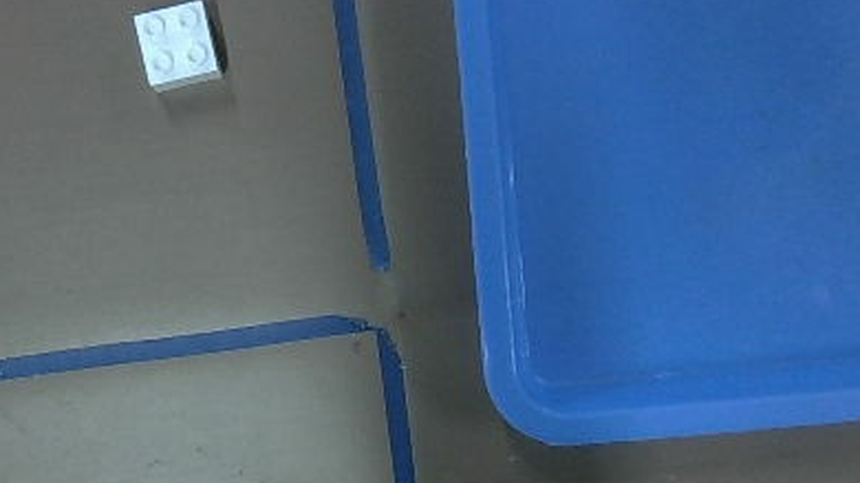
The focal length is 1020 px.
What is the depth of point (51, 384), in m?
0.49
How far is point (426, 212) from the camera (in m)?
0.48
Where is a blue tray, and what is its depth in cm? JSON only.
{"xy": [737, 25], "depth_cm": 47.1}
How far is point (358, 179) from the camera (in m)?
0.48
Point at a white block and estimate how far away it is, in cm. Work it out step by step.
Pixel: (173, 36)
Opposite edges: (167, 6), (186, 83)
Span in pixels = sqrt((186 - 167)**2 + (83 - 6)**2) = 79 px
True span ~ 3.6 cm
Depth = focal length * true span / span in pixels = 1020 * 3.6 / 79 = 46.5 cm
